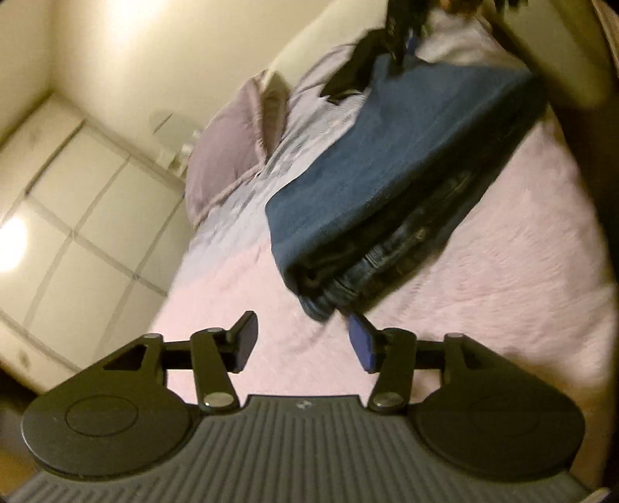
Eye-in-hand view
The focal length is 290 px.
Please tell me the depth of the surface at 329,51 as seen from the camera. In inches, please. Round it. 33 in
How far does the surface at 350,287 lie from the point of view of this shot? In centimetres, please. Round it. 23 cm
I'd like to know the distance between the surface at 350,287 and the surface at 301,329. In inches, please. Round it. 3 in
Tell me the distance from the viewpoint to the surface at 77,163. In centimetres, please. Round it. 170 cm
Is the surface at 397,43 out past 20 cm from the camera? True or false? true
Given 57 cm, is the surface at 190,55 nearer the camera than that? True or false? false
